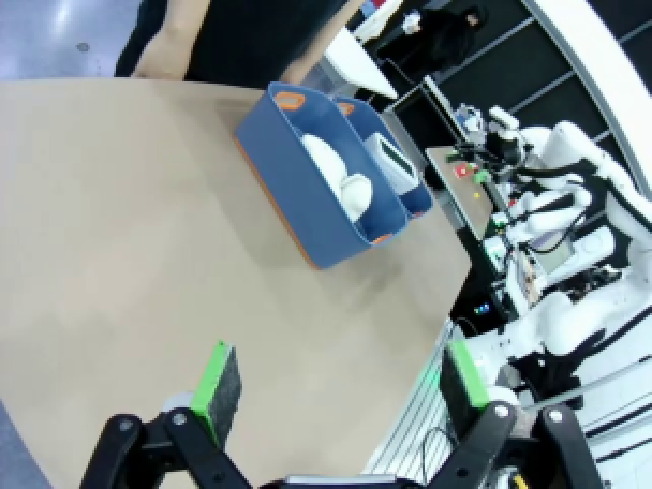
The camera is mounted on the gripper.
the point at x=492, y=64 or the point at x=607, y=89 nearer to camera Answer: point at x=607, y=89
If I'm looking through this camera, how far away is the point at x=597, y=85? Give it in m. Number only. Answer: 3.048
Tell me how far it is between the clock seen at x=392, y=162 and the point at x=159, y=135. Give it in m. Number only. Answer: 0.433
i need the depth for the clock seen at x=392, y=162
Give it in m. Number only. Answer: 0.688
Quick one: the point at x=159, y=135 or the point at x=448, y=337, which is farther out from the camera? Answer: point at x=448, y=337
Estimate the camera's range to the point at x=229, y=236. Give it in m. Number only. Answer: 0.434
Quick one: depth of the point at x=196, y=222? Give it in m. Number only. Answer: 0.405
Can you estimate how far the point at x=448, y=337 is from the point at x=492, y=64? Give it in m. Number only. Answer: 4.101
